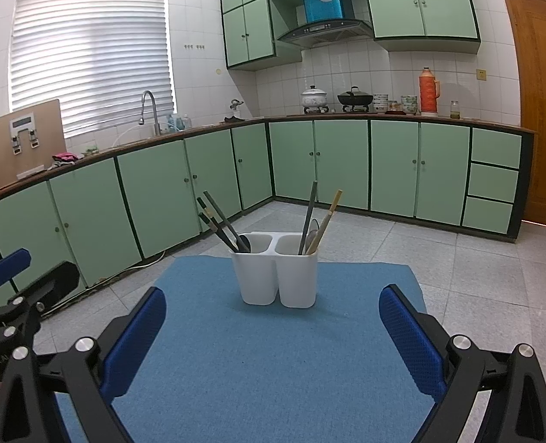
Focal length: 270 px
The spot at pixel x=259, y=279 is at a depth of 46cm.
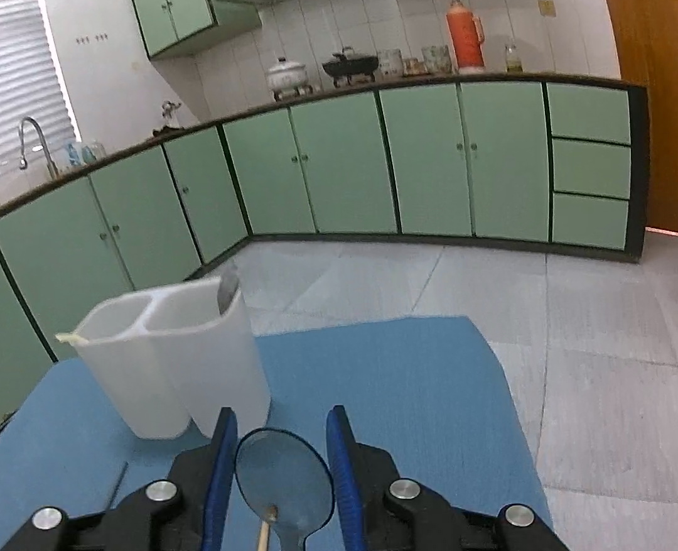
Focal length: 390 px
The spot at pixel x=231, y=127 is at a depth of 199cm.
